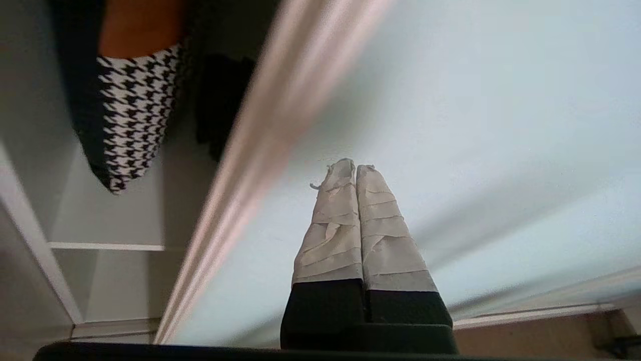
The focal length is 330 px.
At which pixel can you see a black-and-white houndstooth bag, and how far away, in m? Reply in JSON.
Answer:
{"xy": [132, 115], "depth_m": 0.426}

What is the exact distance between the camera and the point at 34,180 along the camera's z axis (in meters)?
0.38

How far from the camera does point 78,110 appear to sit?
40.8cm

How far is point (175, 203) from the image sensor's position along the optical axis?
0.51 m

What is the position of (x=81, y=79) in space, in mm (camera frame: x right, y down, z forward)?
(-277, -119, 375)

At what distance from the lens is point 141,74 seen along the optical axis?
390 mm

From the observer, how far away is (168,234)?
1.536 feet

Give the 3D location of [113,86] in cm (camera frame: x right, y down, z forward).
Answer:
(-24.6, -11.4, 38.5)

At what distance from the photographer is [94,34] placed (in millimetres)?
338

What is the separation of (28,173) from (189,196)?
19.9cm

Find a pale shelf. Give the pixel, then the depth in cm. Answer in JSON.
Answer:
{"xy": [107, 220], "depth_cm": 47.5}

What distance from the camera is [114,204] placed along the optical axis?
0.49 m

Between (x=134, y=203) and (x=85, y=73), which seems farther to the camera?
(x=134, y=203)

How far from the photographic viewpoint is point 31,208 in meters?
0.38

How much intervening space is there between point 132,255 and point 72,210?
1.345ft

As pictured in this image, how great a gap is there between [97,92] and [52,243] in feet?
0.71
